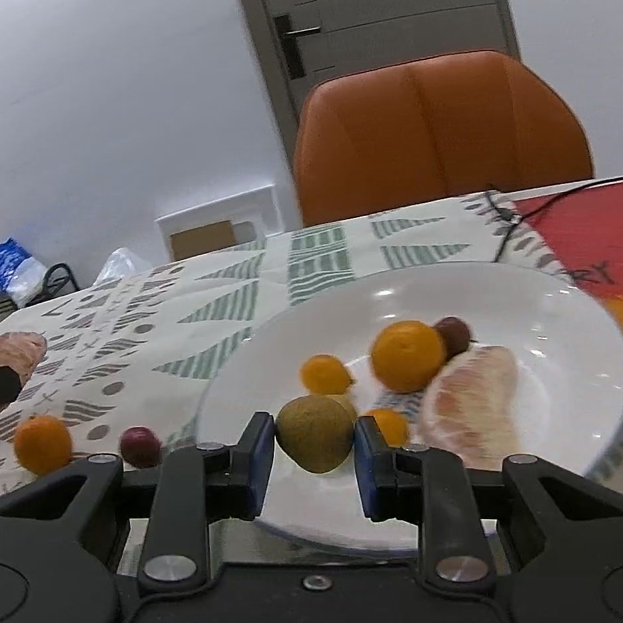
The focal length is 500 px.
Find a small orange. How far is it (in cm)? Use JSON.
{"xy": [325, 374], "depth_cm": 26.4}
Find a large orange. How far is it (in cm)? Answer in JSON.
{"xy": [407, 356], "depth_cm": 23.9}
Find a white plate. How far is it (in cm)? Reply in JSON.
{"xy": [590, 333], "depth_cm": 21.1}
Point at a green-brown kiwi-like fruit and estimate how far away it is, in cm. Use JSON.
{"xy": [315, 433], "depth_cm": 13.1}
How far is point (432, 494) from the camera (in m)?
0.079
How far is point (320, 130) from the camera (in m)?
0.711
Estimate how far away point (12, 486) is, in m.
0.272
